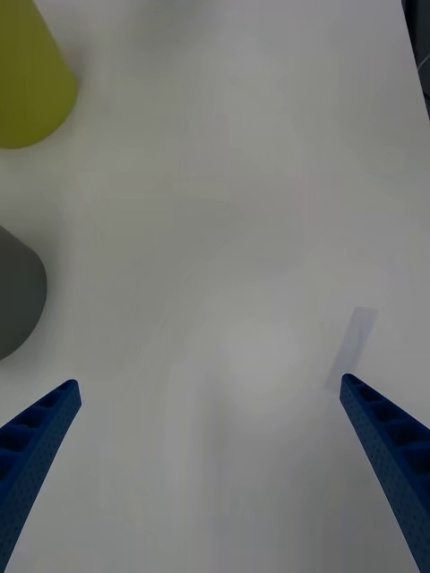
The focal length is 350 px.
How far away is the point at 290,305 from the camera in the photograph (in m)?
0.352

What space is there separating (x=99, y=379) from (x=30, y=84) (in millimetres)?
361

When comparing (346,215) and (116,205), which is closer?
(346,215)

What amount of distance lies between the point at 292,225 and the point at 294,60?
0.233 metres

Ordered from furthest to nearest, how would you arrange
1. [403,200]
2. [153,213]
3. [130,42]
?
1. [130,42]
2. [153,213]
3. [403,200]

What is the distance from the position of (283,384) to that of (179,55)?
0.458 meters

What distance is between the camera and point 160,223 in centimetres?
41.2

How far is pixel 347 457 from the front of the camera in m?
0.296

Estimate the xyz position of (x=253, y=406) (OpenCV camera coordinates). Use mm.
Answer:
(38, 111, 328)

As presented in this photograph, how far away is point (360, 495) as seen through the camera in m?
0.284

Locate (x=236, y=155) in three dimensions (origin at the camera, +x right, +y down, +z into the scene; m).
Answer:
(0.027, -0.159, 0.420)

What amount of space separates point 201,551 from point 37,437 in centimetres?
25.1

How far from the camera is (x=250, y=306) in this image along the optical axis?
361 mm

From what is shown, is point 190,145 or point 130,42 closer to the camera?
point 190,145

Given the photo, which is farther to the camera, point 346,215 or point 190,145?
point 190,145

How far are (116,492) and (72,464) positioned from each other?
0.055m

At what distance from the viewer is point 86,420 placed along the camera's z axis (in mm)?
357

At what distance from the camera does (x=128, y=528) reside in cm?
31.3

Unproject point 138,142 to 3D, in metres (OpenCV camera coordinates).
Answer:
(-0.098, -0.189, 0.455)

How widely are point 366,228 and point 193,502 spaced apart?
312mm

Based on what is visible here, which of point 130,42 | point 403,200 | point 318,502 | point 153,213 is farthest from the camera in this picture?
point 130,42

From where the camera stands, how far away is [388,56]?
421 mm

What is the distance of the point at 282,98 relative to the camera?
0.431 metres
